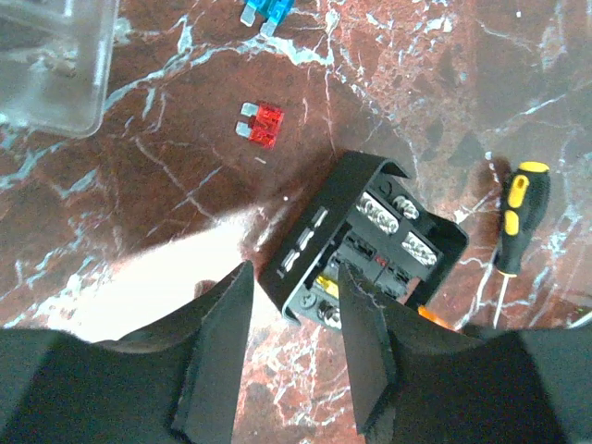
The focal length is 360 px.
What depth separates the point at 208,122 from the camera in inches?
6.06

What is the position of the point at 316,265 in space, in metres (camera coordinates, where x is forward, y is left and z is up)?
(0.171, -0.009, -0.020)

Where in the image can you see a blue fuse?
(264, 10)

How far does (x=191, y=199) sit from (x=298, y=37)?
0.086 metres

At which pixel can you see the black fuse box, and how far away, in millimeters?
[388, 236], 184 millimeters

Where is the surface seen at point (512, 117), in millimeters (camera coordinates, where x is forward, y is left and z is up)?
(236, -142, 69)

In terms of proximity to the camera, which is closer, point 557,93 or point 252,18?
point 252,18

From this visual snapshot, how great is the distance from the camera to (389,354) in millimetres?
68

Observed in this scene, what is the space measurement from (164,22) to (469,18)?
16.2cm

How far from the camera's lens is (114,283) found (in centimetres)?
15.7

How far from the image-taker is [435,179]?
0.222 meters

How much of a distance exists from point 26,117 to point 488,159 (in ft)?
0.808

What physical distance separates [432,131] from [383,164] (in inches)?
2.70

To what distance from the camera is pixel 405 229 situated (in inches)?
7.43

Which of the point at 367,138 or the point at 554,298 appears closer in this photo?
the point at 367,138

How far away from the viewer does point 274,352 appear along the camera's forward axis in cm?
20.8

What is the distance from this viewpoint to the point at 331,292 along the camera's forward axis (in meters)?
0.179

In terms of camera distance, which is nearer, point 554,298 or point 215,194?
point 215,194

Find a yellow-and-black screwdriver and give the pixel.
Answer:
[516, 217]

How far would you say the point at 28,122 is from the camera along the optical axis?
0.110m

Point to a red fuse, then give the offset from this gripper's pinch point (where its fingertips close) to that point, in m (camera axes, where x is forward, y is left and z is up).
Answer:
(264,123), offset (0.012, 0.009, 0.063)
